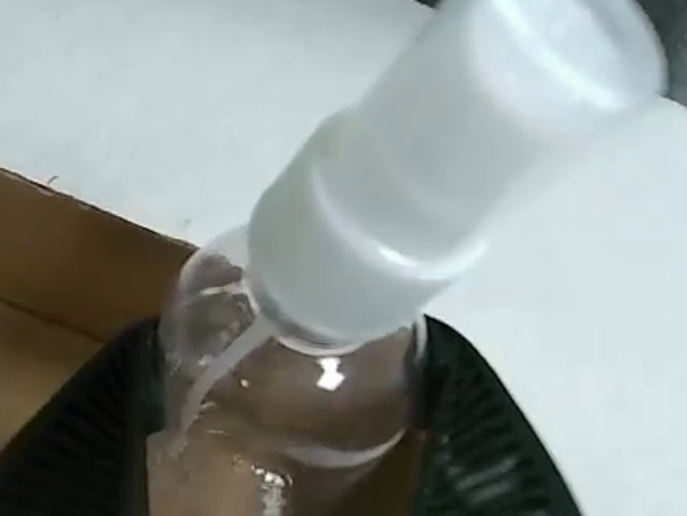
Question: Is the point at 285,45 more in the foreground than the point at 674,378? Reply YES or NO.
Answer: NO.

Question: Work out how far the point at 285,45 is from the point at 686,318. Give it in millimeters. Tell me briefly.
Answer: Estimated: 155 mm.

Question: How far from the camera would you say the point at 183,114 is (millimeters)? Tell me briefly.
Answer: 223 mm.

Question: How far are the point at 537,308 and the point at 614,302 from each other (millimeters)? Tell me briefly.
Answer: Around 26 mm.

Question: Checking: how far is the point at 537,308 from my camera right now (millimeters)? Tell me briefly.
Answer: 214 mm, roughly.

